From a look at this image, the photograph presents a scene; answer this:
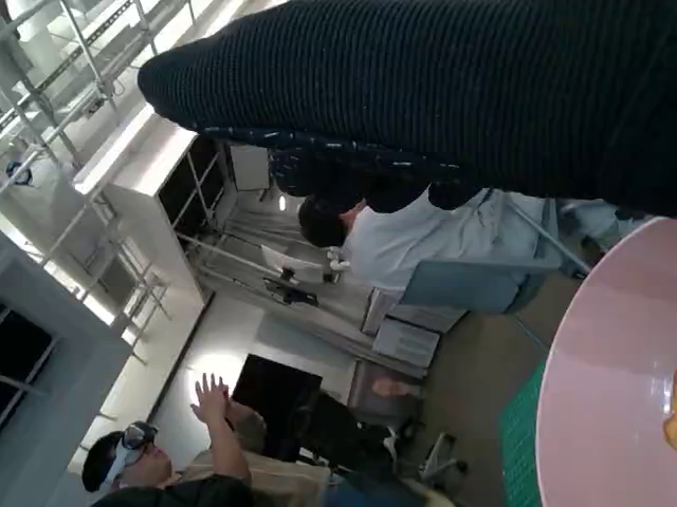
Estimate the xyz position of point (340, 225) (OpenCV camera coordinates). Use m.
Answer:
(0.008, -0.081, 1.302)

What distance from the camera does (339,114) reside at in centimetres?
7.5

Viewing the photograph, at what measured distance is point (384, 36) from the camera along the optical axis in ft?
0.234

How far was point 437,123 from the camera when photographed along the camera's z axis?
0.233ft

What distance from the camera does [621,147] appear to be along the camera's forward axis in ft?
0.202

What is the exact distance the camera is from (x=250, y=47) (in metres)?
0.079

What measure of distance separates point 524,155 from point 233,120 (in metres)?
0.054

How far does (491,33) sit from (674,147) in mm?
31

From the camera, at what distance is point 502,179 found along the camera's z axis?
0.239 ft

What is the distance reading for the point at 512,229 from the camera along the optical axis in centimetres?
122.9

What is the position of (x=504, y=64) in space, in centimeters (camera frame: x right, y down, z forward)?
(2.6, -2.9, 6.5)

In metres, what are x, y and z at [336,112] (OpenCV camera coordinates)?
(0.000, -0.025, 0.076)

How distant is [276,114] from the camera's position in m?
0.080

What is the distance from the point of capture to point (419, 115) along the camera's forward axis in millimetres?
71
